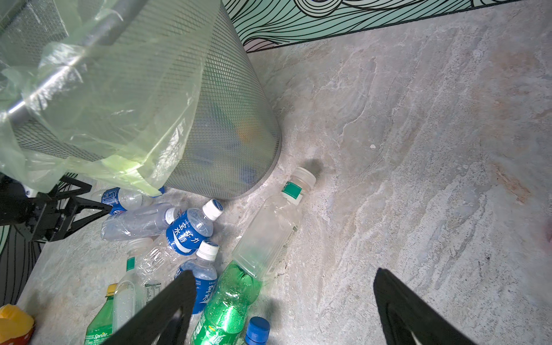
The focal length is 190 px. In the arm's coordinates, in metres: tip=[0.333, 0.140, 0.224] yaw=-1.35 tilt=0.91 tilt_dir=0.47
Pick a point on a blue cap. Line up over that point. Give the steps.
Blue cap: at (257, 331)
Where the gripper would land: (327, 265)
Gap right in the image ≈ -0.092 m
Gap up in the image ≈ -0.072 m
Image right, in the arm's axes = (cos(yaw), sin(yaw)) = (cos(-1.35), sin(-1.35)) = (0.219, -0.976)
Image up, in the arm's axes = (-sin(yaw), cos(yaw)) = (0.976, 0.219)
Move = gap right * image right + gap up * image up = -0.092 * (0.219, -0.976) + (-0.072) * (0.976, 0.219) = (-0.090, 0.074) m
Goal = tip + move = (0.333, 0.140) + (-0.090, 0.074) = (0.243, 0.214) m
Distance to move = sqrt((-0.090)^2 + 0.074^2) = 0.117 m
Lined up before moving (within 0.02 m)? 0.117 >= 0.02, so no
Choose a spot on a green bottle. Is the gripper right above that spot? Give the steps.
Green bottle: at (221, 324)
Where the gripper would land: (327, 265)
Gap right in the image ≈ -0.137 m
Gap up in the image ≈ -0.064 m
Image right, in the arm's axes = (cos(yaw), sin(yaw)) = (cos(-1.35), sin(-1.35)) = (0.219, -0.976)
Image up, in the arm's axes = (-sin(yaw), cos(yaw)) = (0.976, 0.219)
Move = gap right * image right + gap up * image up = -0.137 * (0.219, -0.976) + (-0.064) * (0.976, 0.219) = (-0.092, 0.120) m
Goal = tip + move = (0.333, 0.140) + (-0.092, 0.120) = (0.241, 0.260) m
Distance to move = sqrt((-0.092)^2 + 0.120^2) = 0.151 m
Lined up (within 0.02 m)? 0.151 >= 0.02, so no
